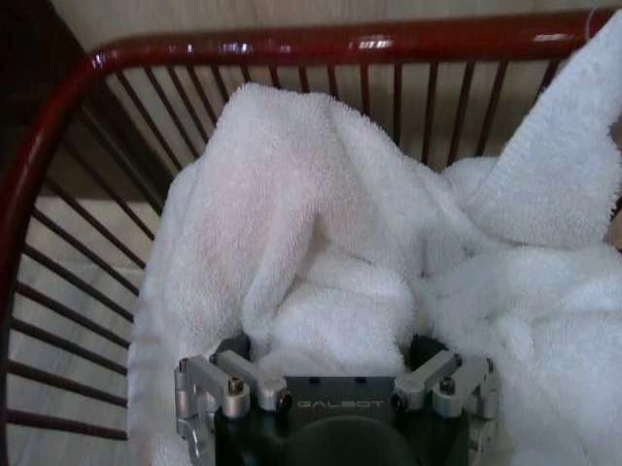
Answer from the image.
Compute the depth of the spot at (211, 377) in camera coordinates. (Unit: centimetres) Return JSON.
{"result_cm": 13}
